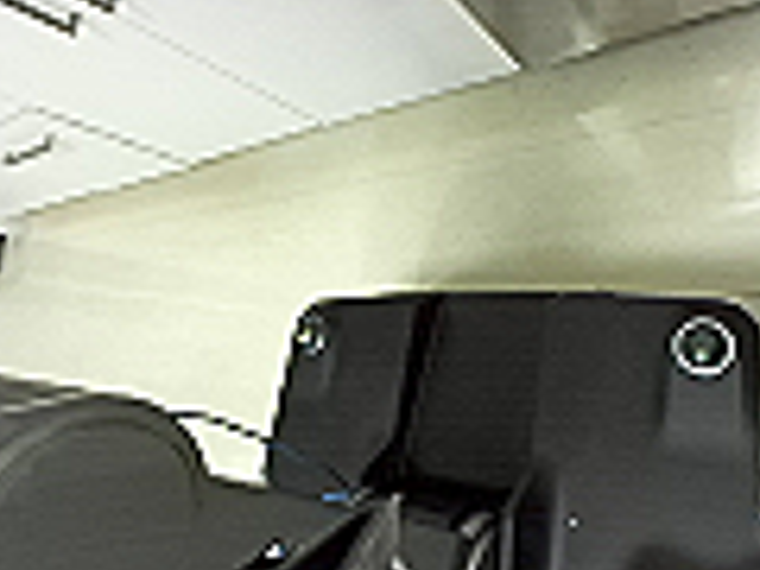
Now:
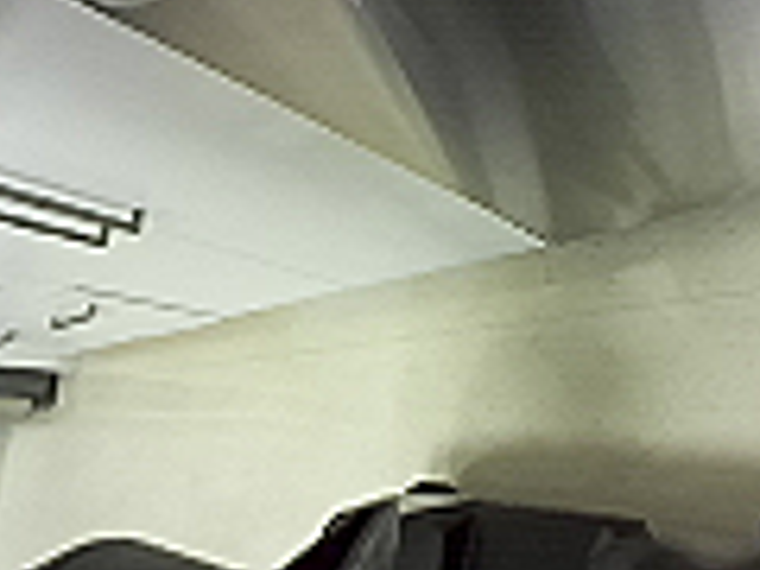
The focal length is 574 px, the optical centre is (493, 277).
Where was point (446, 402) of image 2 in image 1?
[415, 232]
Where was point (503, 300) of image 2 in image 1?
[474, 135]
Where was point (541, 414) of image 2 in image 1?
[506, 235]
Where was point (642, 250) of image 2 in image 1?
[610, 80]
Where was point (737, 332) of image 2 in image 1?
[691, 150]
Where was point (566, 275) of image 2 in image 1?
[536, 107]
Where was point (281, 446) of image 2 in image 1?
[249, 287]
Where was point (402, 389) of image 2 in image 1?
[371, 224]
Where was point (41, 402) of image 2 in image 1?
out of view
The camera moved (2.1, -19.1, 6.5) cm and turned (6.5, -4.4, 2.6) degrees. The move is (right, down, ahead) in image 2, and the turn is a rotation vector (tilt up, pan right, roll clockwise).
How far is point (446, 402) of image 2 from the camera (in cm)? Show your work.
Match in image 1: (415, 232)
Lens distortion: small
Without the rotation = (415, 232) rotated by (-6.5, 4.4, -2.6) degrees = (459, 300)
Disparity in y = 300 − 402 = -102 px
Pixels from centre = 300 − 277 = 23 px
Depth = (focal length × move down − pixels from centre × move ahead) ÷ disparity = (574 × (-19.1) − 23 × 6.5) ÷ (-102) = (-10963.4 − 149.5) ÷ (-102) = -11112.9 ÷ (-102) = 109.0 cm
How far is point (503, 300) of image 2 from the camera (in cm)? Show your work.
Match in image 1: (474, 135)
Lens distortion: small
Without the rotation = (474, 135) rotated by (-6.5, 4.4, -2.6) degrees = (513, 202)
Disparity in y = 202 − 300 = -98 px
Pixels from centre = 202 − 277 = -75 px
Depth = (focal length × move down − pixels from centre × move ahead) ÷ disparity = (574 × (-19.1) − (-75) × 6.5) ÷ (-98) = (-10963.4 − (-487.5)) ÷ (-98) = -10475.9 ÷ (-98) = 106.9 cm
